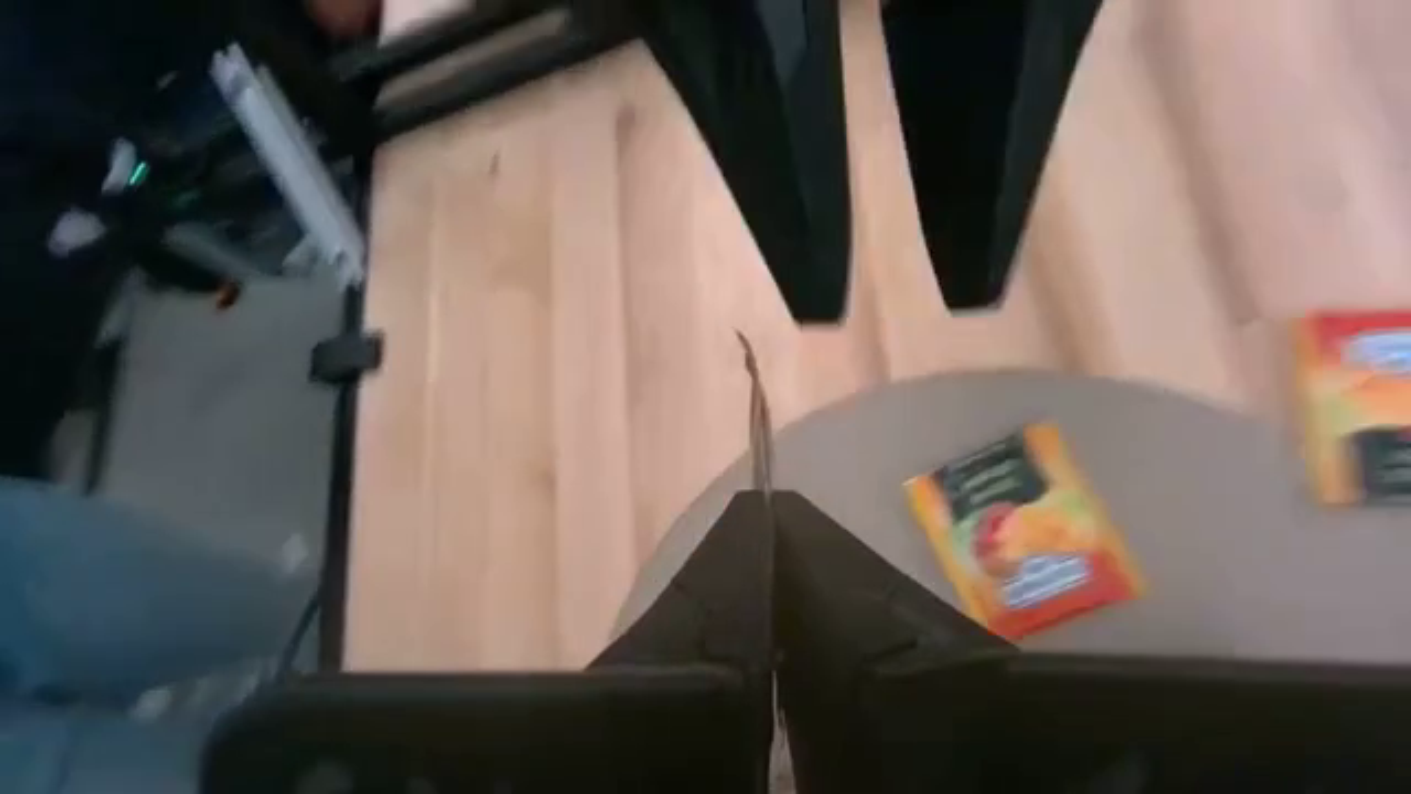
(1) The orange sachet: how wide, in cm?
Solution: 6.8 cm
